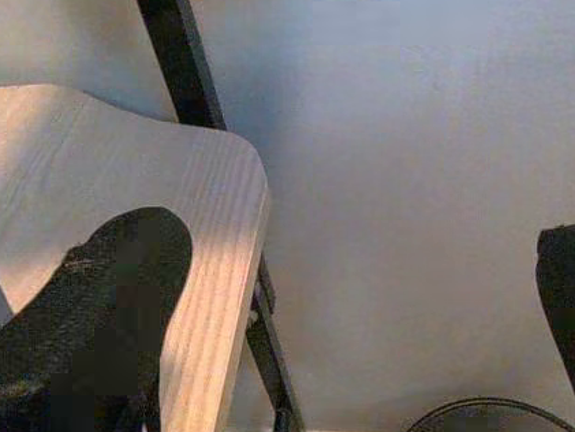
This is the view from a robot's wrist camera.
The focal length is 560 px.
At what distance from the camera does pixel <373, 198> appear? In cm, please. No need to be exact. 43 cm
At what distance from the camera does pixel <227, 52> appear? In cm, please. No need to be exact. 34 cm
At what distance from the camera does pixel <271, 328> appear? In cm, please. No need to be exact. 49 cm
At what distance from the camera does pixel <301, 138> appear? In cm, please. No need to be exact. 39 cm
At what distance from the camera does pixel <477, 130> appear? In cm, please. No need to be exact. 37 cm
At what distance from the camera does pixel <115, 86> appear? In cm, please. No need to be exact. 35 cm
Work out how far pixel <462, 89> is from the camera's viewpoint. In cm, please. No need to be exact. 35 cm
